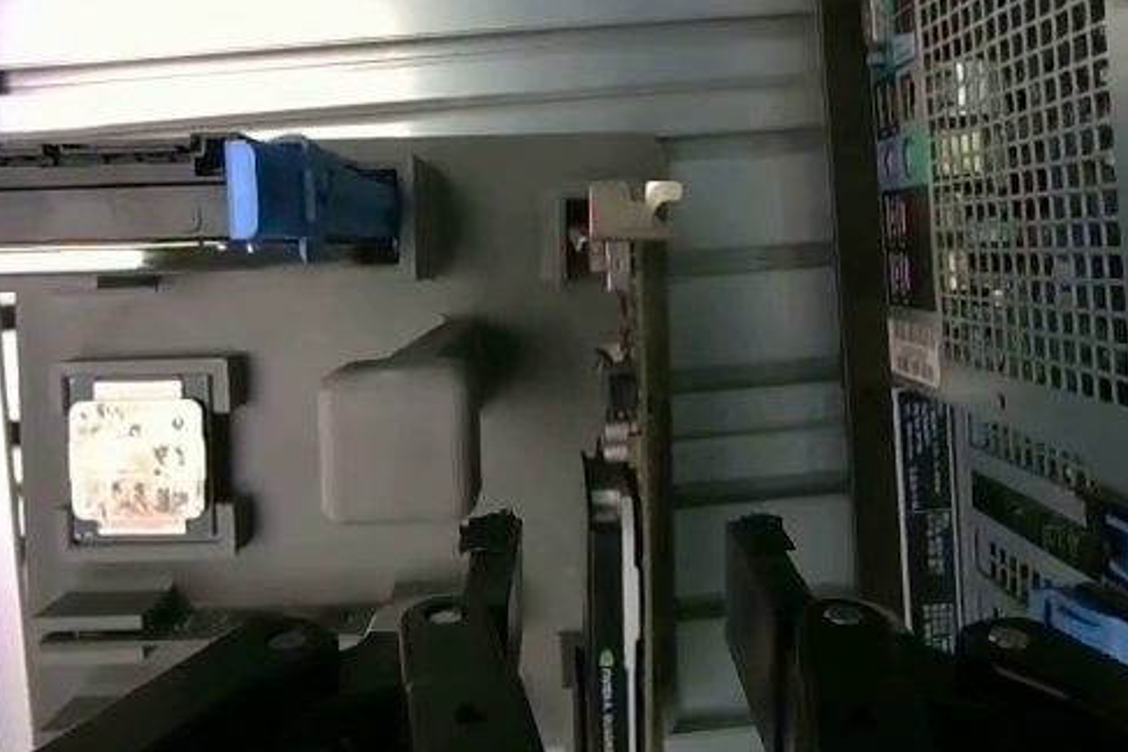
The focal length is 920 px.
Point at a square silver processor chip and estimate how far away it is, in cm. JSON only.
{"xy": [140, 451], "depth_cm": 29.0}
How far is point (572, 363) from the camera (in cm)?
30.9
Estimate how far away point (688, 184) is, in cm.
31.3
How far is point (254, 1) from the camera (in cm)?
30.9
